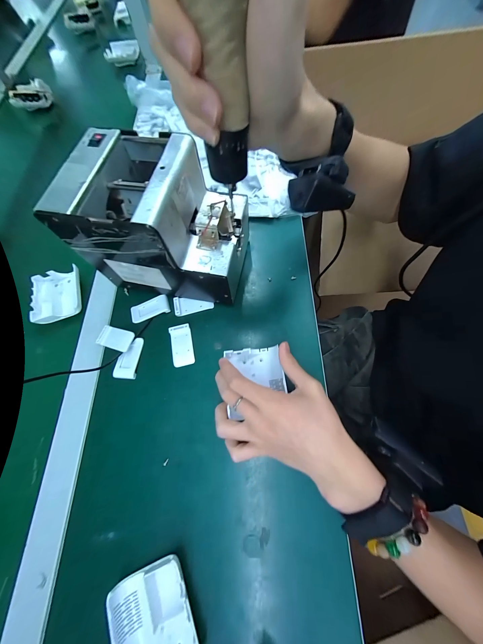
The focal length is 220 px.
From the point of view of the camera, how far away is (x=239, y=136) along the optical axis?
15.5cm

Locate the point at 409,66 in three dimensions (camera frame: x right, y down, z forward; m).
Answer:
(0.411, -0.624, 0.536)

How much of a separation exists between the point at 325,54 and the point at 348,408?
73.6 cm

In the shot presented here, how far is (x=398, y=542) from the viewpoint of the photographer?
175mm

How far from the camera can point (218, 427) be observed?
22.6 cm

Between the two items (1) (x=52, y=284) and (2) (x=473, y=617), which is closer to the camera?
(2) (x=473, y=617)

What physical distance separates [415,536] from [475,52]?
0.977 meters

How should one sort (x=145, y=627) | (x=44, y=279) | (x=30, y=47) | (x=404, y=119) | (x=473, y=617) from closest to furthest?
(x=473, y=617) → (x=145, y=627) → (x=44, y=279) → (x=404, y=119) → (x=30, y=47)

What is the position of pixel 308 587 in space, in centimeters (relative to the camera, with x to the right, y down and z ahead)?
(6.5, 25.6, 21.1)

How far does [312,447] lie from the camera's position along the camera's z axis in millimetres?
200

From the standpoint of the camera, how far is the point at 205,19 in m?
0.108

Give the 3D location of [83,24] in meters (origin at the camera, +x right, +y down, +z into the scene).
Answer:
(-0.486, -0.914, 0.672)

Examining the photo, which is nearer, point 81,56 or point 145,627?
point 145,627

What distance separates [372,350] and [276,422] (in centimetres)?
25.3

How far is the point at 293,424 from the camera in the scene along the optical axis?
20.5cm

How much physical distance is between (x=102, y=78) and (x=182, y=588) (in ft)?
4.282

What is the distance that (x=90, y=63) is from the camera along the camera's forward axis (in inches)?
28.88

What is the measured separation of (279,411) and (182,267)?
0.184 meters

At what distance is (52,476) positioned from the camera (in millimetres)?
257

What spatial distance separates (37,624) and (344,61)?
1.020m

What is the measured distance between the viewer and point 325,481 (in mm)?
199

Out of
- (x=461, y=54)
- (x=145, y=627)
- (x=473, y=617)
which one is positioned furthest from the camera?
(x=461, y=54)

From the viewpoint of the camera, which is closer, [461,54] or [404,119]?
[461,54]
